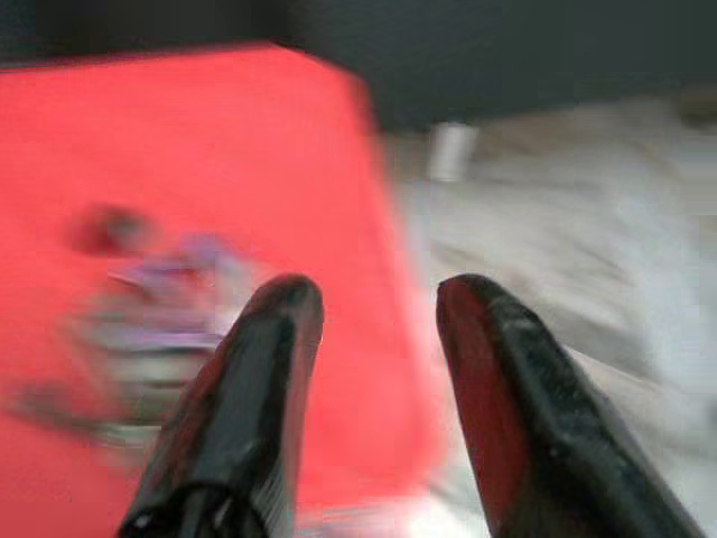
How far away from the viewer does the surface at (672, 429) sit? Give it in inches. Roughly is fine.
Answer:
23 in
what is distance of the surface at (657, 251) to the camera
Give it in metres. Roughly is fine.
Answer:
0.77 m
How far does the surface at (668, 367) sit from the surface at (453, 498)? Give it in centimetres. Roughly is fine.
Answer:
37 cm
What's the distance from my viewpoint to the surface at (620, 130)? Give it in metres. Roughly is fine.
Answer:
0.89 m
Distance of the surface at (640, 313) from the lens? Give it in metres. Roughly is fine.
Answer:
0.70 m
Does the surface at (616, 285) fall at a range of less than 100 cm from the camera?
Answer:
yes
